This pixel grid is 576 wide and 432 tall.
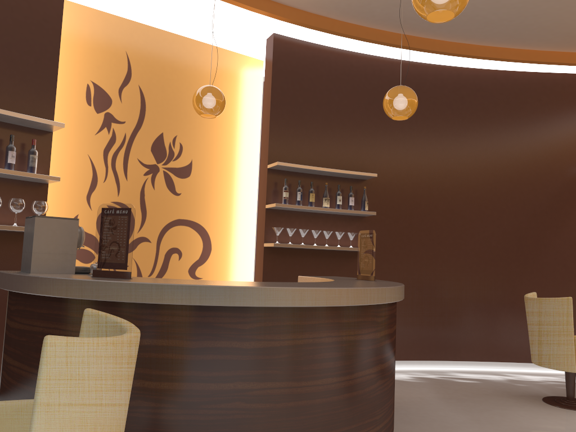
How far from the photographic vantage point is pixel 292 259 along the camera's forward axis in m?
5.60

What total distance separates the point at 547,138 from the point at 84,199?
5625mm

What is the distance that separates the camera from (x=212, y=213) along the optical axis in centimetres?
595

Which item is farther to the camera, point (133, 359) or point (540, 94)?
point (540, 94)

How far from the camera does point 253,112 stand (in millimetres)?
6347

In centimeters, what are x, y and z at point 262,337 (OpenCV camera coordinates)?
(-13, 62, 255)

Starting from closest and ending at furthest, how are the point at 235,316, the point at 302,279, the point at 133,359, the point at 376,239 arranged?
the point at 133,359
the point at 235,316
the point at 302,279
the point at 376,239

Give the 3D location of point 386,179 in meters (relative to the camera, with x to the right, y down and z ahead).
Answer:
(1.20, -0.44, 6.08)

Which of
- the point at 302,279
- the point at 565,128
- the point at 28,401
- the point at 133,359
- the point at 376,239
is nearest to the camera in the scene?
the point at 133,359

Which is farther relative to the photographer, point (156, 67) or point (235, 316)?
point (156, 67)

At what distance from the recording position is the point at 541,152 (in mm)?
6371

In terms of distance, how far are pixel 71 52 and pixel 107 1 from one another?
678mm

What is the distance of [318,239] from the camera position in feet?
18.8

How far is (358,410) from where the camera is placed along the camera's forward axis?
2866 mm

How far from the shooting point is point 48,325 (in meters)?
2.64

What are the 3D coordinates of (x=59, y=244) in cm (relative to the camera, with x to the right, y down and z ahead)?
(-138, 17, 301)

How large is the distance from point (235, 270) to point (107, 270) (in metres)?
3.36

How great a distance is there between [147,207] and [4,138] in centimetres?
176

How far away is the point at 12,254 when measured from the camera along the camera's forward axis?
157 inches

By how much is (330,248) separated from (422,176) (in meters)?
1.62

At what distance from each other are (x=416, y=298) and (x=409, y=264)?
0.42 metres

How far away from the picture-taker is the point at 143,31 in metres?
5.57

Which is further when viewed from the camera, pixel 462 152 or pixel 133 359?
pixel 462 152
